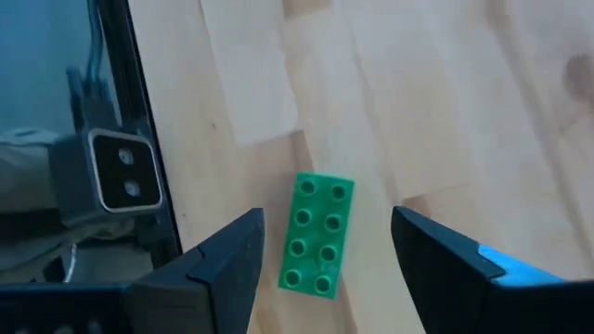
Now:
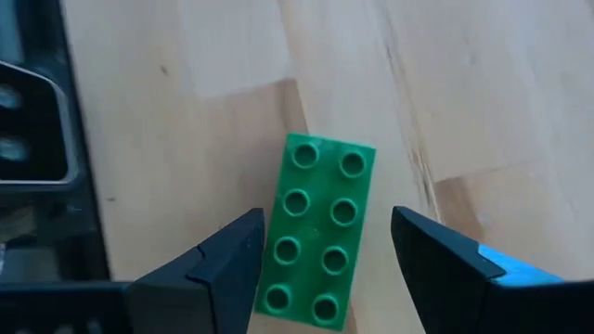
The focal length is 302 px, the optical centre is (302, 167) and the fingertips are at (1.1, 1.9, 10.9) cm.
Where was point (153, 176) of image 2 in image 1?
[210, 199]
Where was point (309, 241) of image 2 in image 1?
[311, 242]
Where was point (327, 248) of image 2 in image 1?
[322, 246]
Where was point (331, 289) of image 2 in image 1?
[326, 272]
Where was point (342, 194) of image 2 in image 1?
[332, 211]
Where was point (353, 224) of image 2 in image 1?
[339, 231]
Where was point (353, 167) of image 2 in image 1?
[338, 194]
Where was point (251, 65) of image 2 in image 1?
[272, 121]
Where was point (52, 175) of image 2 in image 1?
[151, 202]
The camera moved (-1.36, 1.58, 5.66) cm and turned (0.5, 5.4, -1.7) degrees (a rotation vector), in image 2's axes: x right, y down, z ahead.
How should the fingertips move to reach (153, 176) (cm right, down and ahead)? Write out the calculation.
In image 1: (210, 199)
Lens distortion: small
With the camera's turn undone = (210, 199) rotated by (-0.5, -5.4, 1.7) degrees = (177, 200)
Parallax in x = 177 − 153 = 24 px
Pixels from centre = 177 − 302 = -125 px
Depth = (focal length × move right − pixels from centre × move ahead) ÷ parallax = (302 × (-1.36) − (-125) × 5.66) ÷ 24 = (-410.72 − (-707.5)) ÷ 24 = 296.78 ÷ 24 = 12.4 cm
Right of the camera = (x − centre x) × depth ÷ focal length = (153 − 302) × 12.4 ÷ 302 = -6.1 cm
Down from the camera = (y − centre y) × depth ÷ focal length = (176 − 167) × 12.4 ÷ 302 = 0.4 cm
From the fingertips = (right, down, depth) − fingertips = (-6.1, 0.4, 12.4) − (1.1, 1.9, 10.9) = (-7.2, -1.5, 1.5) cm
Between the fingers? no
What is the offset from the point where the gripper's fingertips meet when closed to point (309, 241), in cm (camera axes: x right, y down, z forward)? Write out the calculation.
In image 1: (311, 242)
Lens distortion: small
With the camera's turn undone = (311, 242) rotated by (-0.5, -5.4, 1.7) degrees = (280, 245)
Parallax in x = 280 − 309 = -29 px
Pixels from centre = 280 − 302 = -22 px
Depth = (focal length × move right − pixels from centre × move ahead) ÷ parallax = (302 × (-1.36) − (-22) × 5.66) ÷ (-29) = (-410.72 − (-124.52)) ÷ (-29) = -286.2 ÷ (-29) = 9.9 cm
Right of the camera = (x − centre x) × depth ÷ focal length = (309 − 302) × 9.9 ÷ 302 = 0.2 cm
Down from the camera = (y − centre y) × depth ÷ focal length = (241 − 167) × 9.9 ÷ 302 = 2.4 cm
From the fingertips = (right, down, depth) − fingertips = (0.2, 2.4, 9.9) − (1.1, 1.9, 10.9) = (-0.9, 0.5, -1.0) cm
Between the fingers? yes
